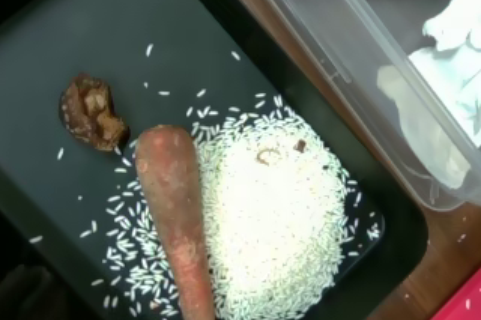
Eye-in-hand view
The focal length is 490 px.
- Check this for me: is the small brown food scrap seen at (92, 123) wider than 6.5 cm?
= No.
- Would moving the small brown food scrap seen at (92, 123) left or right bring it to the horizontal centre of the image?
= right
